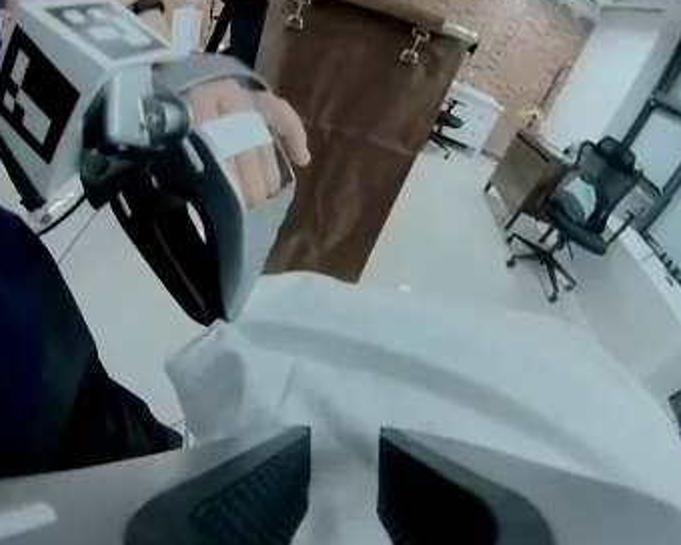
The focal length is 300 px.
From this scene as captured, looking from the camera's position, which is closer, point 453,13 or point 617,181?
point 617,181

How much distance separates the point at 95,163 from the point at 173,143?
0.153 feet

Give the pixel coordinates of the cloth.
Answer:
(447, 361)

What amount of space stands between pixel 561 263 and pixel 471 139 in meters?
2.153

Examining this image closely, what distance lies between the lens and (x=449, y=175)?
115.86 inches

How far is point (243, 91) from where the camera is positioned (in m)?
0.182

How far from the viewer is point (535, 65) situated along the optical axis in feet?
10.343

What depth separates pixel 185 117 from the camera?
13.2 centimetres

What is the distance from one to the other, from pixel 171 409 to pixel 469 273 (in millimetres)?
1680

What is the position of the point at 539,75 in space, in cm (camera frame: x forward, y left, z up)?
(321.5, -264.6, 267.6)

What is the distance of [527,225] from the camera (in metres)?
2.622

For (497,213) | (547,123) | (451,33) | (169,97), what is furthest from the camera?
(547,123)

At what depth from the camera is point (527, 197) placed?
2182 mm

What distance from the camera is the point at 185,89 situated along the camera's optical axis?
0.458 feet

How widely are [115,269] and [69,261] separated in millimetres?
240

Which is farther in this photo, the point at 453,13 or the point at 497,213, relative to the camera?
the point at 453,13

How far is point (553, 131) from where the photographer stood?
3.277 m

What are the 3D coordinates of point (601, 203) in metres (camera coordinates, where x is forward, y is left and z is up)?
(1.737, -1.864, 0.511)
